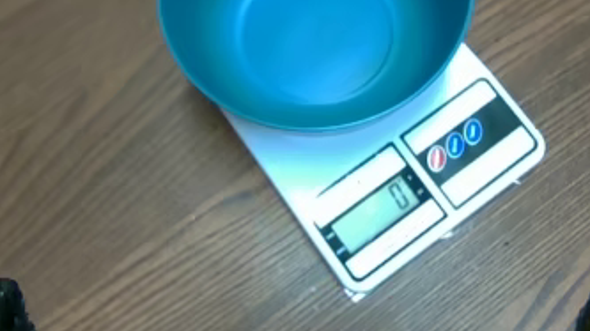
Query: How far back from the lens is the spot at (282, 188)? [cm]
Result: around 35.4 centimeters
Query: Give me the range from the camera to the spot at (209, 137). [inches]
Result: around 15.3 inches
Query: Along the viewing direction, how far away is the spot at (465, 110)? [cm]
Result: around 35.6 centimeters
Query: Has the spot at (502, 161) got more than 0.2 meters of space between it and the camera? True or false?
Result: true
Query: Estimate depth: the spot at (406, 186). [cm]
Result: around 35.0 centimeters
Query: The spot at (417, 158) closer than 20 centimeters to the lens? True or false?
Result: false
